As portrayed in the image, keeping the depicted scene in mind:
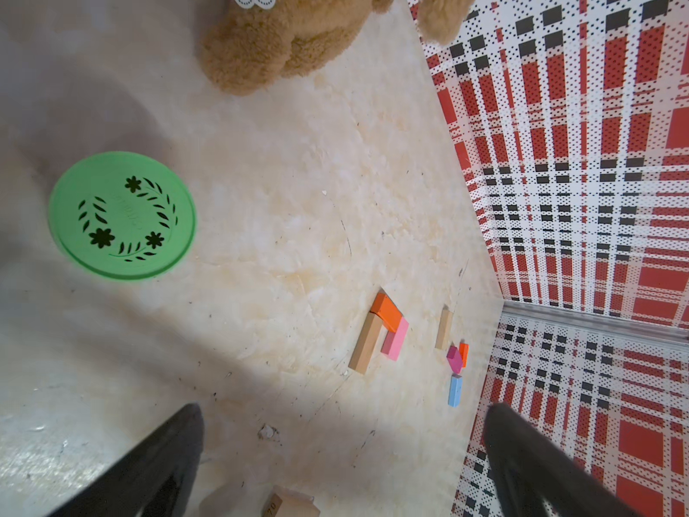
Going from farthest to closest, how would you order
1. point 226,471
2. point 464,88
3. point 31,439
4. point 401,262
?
point 464,88 > point 401,262 > point 226,471 > point 31,439

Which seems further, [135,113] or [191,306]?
[191,306]

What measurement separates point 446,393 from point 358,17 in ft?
2.158

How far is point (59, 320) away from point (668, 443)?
1.068 metres

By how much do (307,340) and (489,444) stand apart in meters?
0.258

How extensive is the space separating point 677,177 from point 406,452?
63.1 cm

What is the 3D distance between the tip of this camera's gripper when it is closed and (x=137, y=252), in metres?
0.146

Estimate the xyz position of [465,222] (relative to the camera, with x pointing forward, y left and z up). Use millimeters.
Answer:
(662, -276, 76)

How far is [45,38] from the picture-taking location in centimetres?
16.4

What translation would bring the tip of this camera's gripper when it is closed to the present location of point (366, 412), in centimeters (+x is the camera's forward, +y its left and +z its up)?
(33.5, -3.3, -16.3)

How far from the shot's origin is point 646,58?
38.5 cm

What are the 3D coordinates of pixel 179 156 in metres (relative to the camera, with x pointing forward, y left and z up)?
(0.221, 0.126, 0.073)

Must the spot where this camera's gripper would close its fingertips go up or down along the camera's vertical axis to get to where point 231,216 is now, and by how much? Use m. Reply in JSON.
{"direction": "up", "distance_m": 0.085}

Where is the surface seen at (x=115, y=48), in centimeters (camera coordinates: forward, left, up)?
(18.7, 15.0, 12.8)

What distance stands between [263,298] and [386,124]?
11.28 inches

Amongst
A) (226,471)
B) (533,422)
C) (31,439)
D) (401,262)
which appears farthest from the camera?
(533,422)

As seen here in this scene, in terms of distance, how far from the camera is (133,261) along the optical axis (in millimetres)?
163

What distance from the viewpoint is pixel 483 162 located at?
63.9 cm

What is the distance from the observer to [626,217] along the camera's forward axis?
0.573m

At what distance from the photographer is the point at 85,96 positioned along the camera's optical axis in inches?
7.04

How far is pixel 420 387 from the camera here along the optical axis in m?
0.552

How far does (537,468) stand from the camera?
0.069m

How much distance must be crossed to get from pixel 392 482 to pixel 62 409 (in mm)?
494

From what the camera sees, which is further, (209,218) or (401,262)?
(401,262)

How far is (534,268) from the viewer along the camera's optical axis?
31.98 inches

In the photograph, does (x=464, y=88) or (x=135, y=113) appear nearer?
(x=135, y=113)

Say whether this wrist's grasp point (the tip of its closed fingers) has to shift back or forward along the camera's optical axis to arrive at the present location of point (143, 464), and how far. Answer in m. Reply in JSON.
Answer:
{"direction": "back", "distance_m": 0.025}
